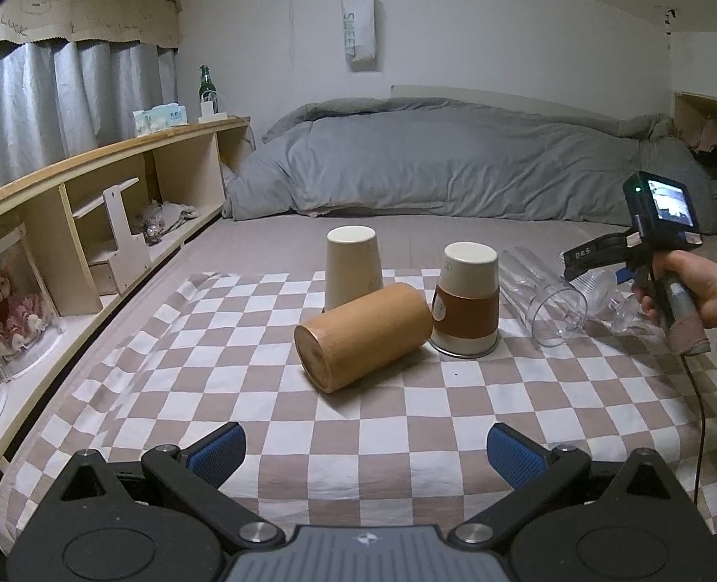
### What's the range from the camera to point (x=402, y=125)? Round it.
112cm

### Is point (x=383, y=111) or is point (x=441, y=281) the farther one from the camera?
point (x=383, y=111)

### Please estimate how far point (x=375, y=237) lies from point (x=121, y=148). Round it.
58cm

